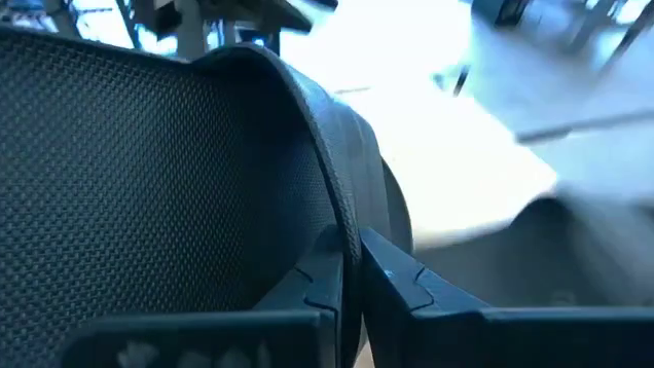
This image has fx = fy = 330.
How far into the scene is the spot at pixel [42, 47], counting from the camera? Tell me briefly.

Somewhere near 90 millimeters.

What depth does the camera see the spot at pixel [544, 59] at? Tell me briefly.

Roughly 2981 millimeters.

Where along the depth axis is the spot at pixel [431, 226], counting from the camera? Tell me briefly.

About 297 millimeters from the camera.

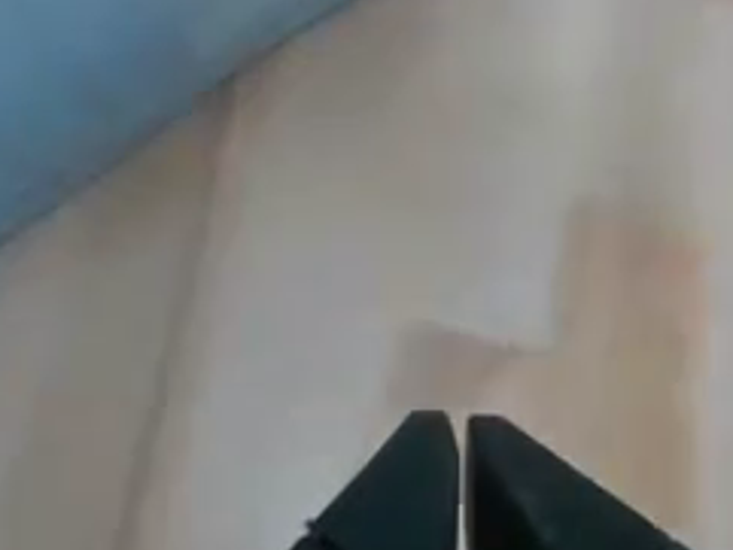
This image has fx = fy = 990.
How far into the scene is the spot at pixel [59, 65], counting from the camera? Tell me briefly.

Somewhere near 229 millimeters.

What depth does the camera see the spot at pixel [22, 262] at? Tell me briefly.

Roughly 249 millimeters.

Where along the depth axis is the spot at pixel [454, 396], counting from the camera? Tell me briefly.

About 257 millimeters from the camera.

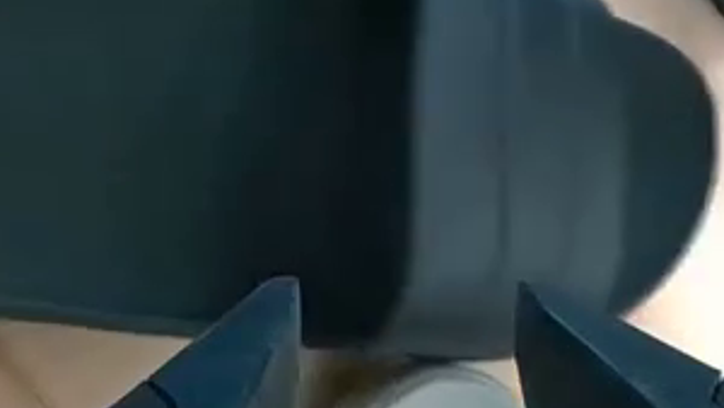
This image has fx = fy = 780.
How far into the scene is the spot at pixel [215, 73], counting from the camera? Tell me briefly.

Somewhere near 183 millimeters.

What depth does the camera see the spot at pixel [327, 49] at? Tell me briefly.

Roughly 189 millimeters.

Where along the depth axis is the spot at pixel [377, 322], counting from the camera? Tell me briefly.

About 173 millimeters from the camera.

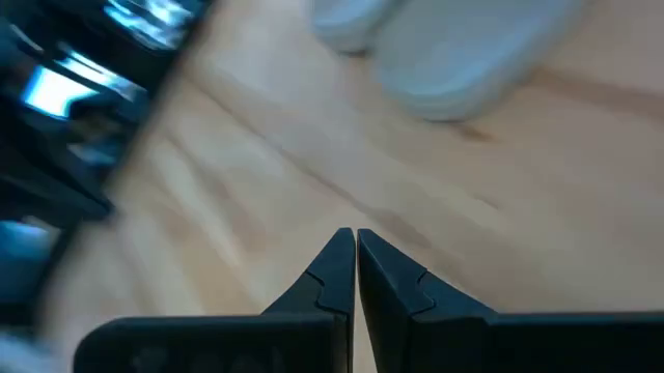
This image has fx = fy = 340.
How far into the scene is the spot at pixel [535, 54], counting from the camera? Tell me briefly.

Somewhere near 175 millimeters.

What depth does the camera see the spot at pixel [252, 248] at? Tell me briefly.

Roughly 247 millimeters.

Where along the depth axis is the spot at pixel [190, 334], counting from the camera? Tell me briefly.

About 34 millimeters from the camera.

